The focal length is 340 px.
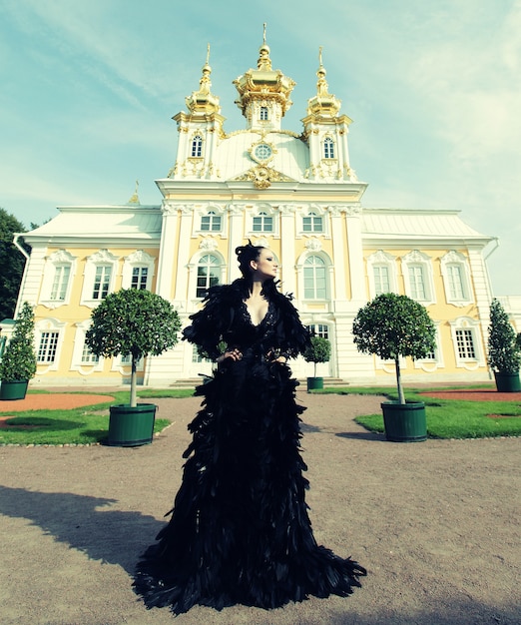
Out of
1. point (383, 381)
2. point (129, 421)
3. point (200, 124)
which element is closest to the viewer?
point (129, 421)

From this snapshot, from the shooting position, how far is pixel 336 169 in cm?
2439

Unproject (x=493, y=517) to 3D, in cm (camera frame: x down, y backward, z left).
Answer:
(195, -324, -221)

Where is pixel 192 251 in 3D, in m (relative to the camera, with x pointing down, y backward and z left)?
(-3.99, -22.17, 4.45)

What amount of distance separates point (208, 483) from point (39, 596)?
118 centimetres

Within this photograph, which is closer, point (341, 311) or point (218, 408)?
point (218, 408)

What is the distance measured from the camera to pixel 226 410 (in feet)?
7.50

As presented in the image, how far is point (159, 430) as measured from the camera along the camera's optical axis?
7770 millimetres

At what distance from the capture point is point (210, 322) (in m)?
2.56

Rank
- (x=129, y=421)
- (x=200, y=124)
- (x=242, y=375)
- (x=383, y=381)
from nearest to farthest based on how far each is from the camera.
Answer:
(x=242, y=375) → (x=129, y=421) → (x=383, y=381) → (x=200, y=124)

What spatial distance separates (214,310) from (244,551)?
5.21 ft

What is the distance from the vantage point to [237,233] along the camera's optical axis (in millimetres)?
22359

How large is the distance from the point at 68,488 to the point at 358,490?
355 centimetres

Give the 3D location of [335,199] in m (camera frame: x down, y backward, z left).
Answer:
(-7.68, -23.12, -5.11)

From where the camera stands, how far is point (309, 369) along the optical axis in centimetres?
2030

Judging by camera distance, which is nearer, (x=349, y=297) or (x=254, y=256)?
(x=254, y=256)

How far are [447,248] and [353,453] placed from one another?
22.3 meters

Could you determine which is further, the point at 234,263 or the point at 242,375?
the point at 234,263

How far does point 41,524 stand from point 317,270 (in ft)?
67.2

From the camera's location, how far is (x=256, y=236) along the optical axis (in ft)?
73.1

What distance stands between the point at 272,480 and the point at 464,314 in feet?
79.5

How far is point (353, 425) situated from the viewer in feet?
27.6

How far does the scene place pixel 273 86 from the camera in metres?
29.3
